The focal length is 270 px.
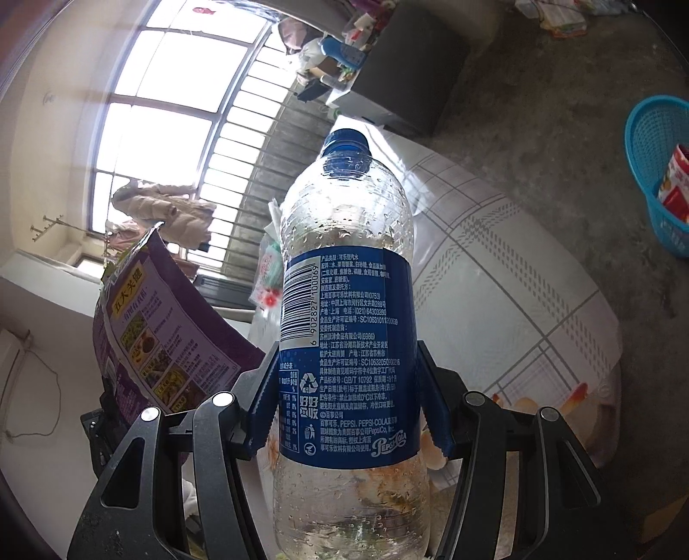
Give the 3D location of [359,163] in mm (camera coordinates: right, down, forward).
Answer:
(3, -58, 119)

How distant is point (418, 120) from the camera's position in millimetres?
910

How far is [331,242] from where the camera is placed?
0.099m

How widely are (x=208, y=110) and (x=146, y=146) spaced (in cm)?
69.5

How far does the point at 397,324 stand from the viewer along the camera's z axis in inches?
3.66

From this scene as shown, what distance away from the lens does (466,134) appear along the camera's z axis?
2.467 feet

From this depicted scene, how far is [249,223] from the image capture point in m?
2.345

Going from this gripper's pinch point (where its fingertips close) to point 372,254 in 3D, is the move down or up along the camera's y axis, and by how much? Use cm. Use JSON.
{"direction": "up", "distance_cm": 4.7}

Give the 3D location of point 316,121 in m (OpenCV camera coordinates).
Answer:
(-0.319, -1.402, 1.971)

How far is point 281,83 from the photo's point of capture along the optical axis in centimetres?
168.4

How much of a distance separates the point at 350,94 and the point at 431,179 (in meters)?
0.857

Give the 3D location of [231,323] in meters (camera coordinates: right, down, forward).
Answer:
(-0.762, 0.251, 1.522)

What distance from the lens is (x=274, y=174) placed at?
216.3cm

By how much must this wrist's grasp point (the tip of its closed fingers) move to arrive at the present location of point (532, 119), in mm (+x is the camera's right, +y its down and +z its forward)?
(511, -502, 386)

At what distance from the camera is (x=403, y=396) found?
0.278 feet

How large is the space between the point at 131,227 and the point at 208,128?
1085mm

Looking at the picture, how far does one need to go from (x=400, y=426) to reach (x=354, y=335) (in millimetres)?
36

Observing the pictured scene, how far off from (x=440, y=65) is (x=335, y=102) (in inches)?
19.65

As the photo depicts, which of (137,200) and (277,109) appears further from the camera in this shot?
(277,109)

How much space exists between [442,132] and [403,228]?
3.263 feet

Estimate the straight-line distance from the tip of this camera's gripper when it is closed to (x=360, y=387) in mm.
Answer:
49

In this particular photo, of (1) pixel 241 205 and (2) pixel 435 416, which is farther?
(1) pixel 241 205

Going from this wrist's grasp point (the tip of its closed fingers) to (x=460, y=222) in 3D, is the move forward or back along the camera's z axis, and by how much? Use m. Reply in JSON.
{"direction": "forward", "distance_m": 0.036}

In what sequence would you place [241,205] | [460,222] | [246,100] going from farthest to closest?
[241,205] > [246,100] > [460,222]

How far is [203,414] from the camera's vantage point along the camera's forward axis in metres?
0.064

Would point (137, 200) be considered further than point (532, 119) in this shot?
Yes

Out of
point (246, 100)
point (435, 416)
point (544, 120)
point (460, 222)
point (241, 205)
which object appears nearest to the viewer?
point (435, 416)
